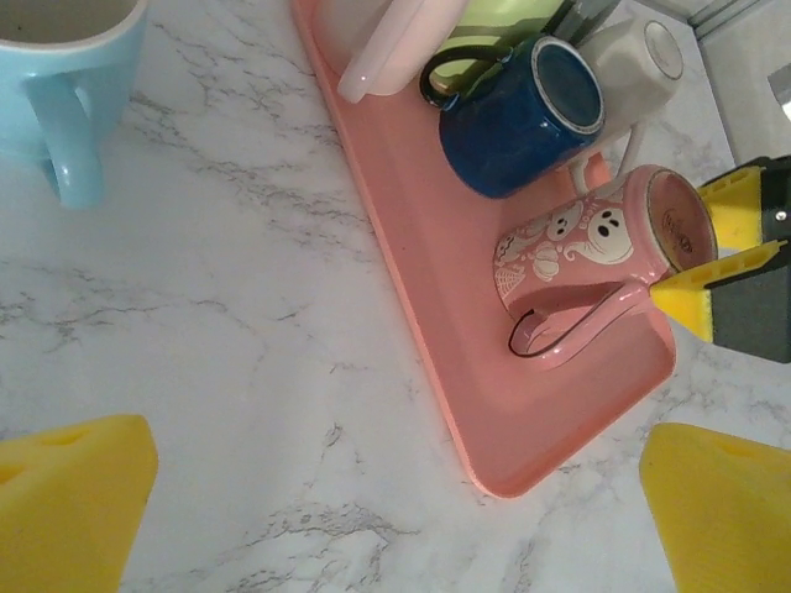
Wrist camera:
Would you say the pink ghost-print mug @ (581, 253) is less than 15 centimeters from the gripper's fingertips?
no
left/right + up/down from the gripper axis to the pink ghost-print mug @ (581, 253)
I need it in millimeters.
110 millimeters right and 51 millimeters down
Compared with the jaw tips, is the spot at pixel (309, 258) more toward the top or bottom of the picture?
top
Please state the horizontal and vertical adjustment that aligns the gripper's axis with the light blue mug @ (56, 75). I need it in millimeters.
109 millimeters left and 58 millimeters up
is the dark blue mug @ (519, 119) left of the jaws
no
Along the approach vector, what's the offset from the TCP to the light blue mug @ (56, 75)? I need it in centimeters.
about 9.5 centimeters
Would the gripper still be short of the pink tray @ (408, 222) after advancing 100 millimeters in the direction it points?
yes
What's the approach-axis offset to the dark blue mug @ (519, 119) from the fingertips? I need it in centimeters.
about 25.7 centimeters
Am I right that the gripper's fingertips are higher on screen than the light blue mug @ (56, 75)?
no
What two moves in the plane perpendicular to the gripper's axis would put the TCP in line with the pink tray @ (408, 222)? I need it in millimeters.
5 millimeters right and 47 millimeters down
